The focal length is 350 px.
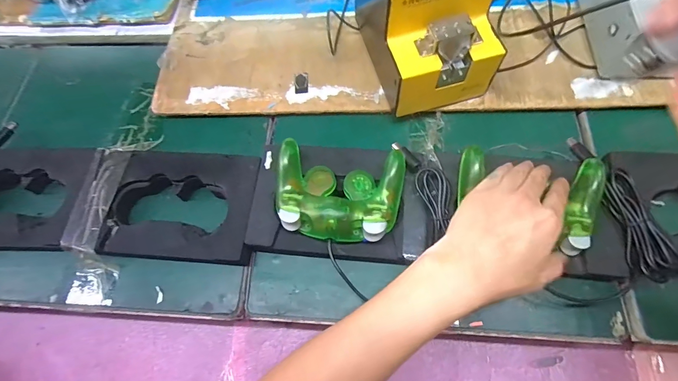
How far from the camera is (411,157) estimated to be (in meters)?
0.39

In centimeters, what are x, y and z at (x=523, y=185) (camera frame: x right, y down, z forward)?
(17.5, -0.5, 33.0)

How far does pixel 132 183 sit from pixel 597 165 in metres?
0.52

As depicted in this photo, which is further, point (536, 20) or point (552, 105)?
point (536, 20)

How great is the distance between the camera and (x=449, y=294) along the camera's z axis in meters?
0.28

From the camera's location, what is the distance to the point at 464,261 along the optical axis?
11.20 inches

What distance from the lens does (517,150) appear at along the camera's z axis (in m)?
0.44

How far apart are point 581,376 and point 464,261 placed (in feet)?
0.92

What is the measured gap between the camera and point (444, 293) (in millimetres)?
276

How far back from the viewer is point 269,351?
0.45 metres

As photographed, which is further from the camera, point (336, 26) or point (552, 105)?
point (336, 26)

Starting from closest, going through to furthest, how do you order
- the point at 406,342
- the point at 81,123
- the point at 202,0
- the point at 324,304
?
1. the point at 406,342
2. the point at 324,304
3. the point at 81,123
4. the point at 202,0

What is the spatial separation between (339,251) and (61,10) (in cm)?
62.0

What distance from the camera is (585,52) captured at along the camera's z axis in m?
0.47

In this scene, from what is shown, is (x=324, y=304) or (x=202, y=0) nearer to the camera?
(x=324, y=304)

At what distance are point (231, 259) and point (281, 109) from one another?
21.4 cm

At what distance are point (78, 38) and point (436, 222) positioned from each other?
632mm

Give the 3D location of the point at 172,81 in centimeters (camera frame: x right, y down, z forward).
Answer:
(-24.0, -15.7, 50.3)

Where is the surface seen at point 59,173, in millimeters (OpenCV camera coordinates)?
(-350, -22, 436)

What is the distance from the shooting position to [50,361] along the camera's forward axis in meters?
0.46

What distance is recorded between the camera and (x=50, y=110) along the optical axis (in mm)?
504

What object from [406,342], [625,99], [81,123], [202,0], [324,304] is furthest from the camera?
[202,0]

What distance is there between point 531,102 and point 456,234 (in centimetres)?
26.3
